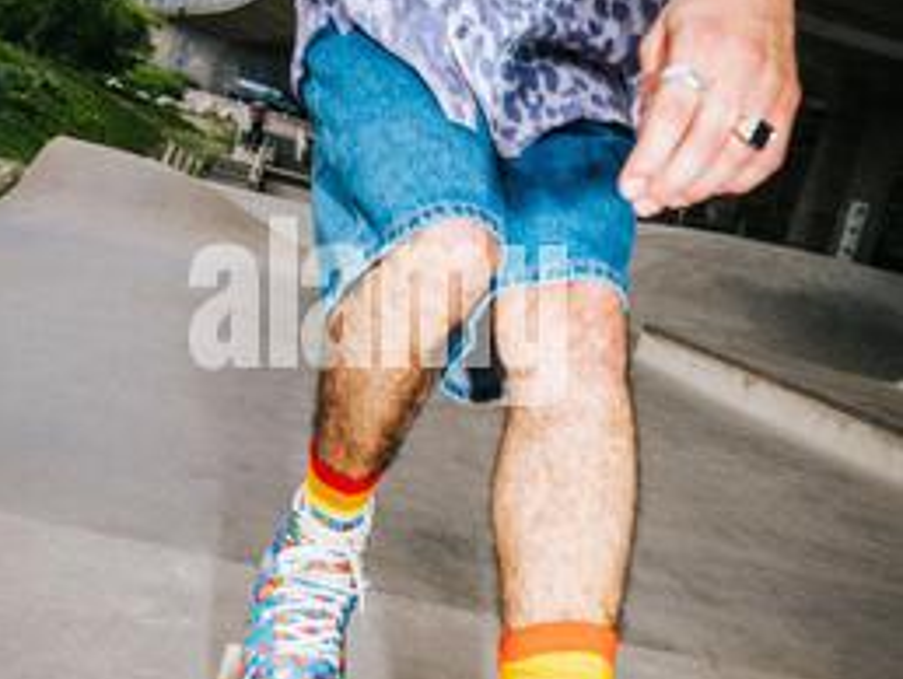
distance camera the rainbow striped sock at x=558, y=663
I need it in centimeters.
~102 cm

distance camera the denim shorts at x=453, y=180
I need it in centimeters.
~115 cm

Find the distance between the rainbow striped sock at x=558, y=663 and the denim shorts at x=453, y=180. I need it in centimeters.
~43 cm

